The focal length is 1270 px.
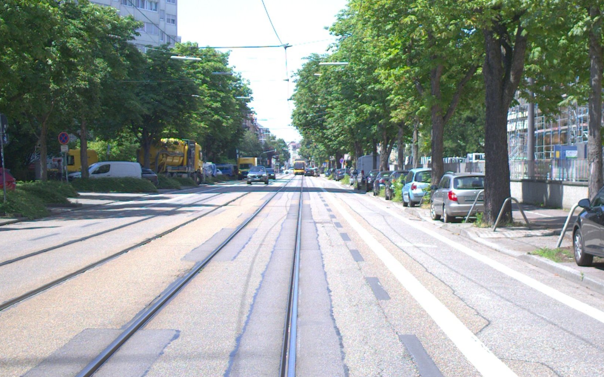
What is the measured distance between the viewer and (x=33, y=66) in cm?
4677

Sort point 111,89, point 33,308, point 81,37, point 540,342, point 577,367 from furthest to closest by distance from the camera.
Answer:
1. point 111,89
2. point 81,37
3. point 33,308
4. point 540,342
5. point 577,367

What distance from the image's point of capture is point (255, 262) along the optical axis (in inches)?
790

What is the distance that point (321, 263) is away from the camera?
1983 cm

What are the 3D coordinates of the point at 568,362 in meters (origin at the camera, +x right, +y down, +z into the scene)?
(2.13, 1.39, 10.15)

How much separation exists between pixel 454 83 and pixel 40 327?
119 feet

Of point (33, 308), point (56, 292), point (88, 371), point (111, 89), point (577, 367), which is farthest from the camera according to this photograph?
point (111, 89)

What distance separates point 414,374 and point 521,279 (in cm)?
915

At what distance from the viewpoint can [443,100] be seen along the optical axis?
4491 centimetres

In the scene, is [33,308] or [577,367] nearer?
[577,367]

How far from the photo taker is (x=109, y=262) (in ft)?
65.7

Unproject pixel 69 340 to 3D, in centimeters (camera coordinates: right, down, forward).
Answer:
(-199, 129, 1088)

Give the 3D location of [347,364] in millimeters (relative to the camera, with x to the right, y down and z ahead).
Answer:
(347, 1344, 9727)

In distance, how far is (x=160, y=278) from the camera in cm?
1682

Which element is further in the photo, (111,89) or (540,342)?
(111,89)

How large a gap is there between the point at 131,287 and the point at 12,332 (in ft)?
13.9

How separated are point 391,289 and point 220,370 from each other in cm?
632

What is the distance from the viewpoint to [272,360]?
9.94m

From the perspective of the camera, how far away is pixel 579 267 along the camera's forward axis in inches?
760

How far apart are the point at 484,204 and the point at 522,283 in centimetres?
1922

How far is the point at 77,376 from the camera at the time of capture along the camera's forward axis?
9.03m

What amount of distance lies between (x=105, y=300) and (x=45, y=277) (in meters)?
3.49

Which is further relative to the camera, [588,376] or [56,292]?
[56,292]
